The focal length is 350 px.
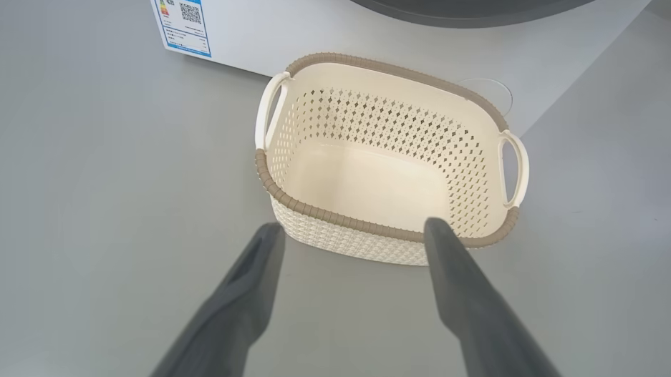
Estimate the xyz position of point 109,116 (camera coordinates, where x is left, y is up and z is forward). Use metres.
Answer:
(0.295, 0.095, 0.470)

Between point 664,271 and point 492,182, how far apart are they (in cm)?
34.4

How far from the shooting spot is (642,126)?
0.626 meters

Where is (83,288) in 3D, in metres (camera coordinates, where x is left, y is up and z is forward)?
(0.257, -0.102, 0.376)

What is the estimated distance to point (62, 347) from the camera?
35.1 cm

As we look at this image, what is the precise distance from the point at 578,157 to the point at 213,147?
582 mm

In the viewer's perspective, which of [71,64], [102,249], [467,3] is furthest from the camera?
[71,64]

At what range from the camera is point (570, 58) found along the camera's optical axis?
38.0 cm

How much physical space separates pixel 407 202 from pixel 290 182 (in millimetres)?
162

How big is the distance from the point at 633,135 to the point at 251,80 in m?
0.706

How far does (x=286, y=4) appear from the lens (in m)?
0.402

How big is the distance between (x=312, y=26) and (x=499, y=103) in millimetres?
273

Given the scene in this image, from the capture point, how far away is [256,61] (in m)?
0.494

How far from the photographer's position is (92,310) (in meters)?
0.369

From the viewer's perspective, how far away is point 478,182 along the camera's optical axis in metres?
0.424

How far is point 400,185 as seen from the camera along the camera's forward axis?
0.493 metres

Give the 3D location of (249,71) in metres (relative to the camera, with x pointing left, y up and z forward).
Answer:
(0.132, 0.181, 0.539)

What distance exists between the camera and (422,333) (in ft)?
1.306

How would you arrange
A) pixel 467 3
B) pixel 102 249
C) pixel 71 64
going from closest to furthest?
pixel 467 3 < pixel 102 249 < pixel 71 64

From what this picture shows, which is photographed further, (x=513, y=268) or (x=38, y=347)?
(x=513, y=268)

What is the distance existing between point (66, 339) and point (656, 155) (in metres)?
0.918

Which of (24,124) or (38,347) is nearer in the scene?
(38,347)
